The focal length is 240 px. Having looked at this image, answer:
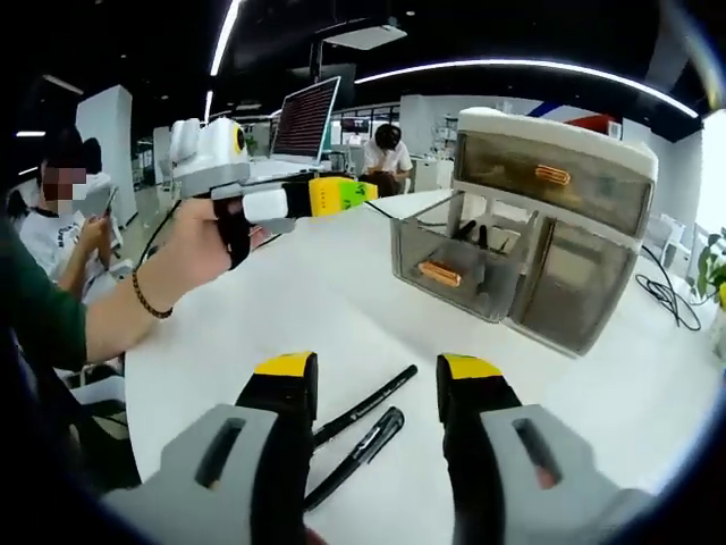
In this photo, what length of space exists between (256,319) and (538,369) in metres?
0.312

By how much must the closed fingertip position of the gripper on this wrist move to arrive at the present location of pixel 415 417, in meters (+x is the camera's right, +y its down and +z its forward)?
(0.022, 0.073, 0.025)

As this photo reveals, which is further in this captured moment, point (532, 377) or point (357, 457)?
point (532, 377)

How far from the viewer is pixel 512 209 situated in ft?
0.764

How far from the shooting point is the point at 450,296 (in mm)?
179

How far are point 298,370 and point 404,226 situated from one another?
13.6 cm

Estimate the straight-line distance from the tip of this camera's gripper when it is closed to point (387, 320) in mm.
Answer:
134

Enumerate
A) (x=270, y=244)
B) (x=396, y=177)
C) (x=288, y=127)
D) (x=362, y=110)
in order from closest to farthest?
(x=270, y=244)
(x=288, y=127)
(x=396, y=177)
(x=362, y=110)

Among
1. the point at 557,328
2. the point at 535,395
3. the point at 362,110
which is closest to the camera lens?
the point at 535,395

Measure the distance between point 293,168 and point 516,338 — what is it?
1.890 feet

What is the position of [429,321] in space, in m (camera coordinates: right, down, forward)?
(0.063, 0.078, 0.258)

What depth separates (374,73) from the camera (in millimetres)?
3746

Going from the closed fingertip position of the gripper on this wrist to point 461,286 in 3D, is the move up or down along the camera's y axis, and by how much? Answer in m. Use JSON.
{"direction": "up", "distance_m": 0.030}

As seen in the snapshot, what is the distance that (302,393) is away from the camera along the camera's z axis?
2.88 inches

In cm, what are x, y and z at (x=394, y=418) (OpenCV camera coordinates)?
(1.5, 12.2, 14.5)

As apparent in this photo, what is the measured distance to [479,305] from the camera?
16.3 centimetres

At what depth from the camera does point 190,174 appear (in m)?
0.150

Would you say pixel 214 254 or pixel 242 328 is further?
pixel 242 328

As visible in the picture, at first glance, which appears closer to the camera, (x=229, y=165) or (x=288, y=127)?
(x=229, y=165)

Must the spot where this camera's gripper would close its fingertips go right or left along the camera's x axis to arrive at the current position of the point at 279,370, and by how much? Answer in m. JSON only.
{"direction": "left", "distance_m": 0.050}

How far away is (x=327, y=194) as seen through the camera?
163mm

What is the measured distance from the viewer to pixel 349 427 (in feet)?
0.470

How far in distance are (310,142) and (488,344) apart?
1.960 ft

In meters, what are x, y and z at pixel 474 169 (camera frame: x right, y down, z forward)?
(0.111, -0.090, 0.235)

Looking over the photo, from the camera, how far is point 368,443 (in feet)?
0.413

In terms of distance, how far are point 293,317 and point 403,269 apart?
14.0 centimetres

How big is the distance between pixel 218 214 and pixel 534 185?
28.7 cm
